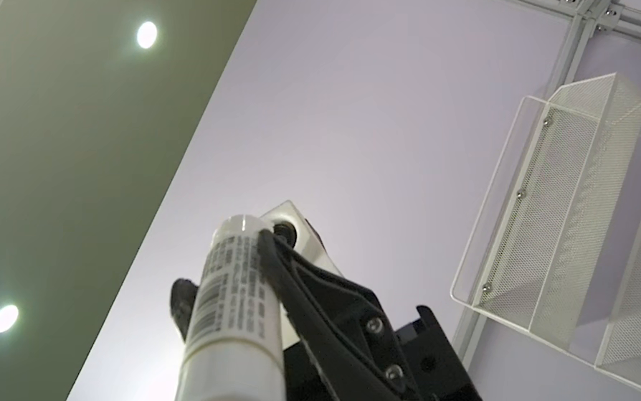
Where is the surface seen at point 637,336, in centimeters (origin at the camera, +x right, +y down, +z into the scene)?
(42.7, 16.7, 69.5)

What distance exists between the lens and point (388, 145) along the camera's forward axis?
0.81 m

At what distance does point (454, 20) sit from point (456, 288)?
419 mm

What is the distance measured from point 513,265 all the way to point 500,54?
323 millimetres

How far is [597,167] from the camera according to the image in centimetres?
62.3

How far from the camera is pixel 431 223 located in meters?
0.78

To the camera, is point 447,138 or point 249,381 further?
point 447,138

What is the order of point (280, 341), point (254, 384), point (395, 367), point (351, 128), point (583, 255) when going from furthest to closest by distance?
point (351, 128)
point (583, 255)
point (395, 367)
point (280, 341)
point (254, 384)

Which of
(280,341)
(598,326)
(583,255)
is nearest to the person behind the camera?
(280,341)

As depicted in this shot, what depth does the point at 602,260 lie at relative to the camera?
0.73 meters

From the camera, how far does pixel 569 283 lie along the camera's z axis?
2.001 ft

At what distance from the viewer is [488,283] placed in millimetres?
742

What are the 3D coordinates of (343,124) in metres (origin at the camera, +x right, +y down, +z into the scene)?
(0.038, -0.125, 0.827)

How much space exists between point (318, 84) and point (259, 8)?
0.19 meters

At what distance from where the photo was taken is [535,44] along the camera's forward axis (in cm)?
80.2

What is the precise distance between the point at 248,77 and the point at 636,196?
641mm

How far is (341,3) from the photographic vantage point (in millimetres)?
859

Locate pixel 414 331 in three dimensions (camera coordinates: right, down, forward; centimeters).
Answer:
(3.8, 5.0, 20.7)

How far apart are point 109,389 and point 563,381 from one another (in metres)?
0.70

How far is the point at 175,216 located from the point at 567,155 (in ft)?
2.10

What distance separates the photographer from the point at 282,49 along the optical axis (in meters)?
0.86

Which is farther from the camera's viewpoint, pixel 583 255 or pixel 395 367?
pixel 583 255

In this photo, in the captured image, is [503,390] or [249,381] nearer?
[249,381]
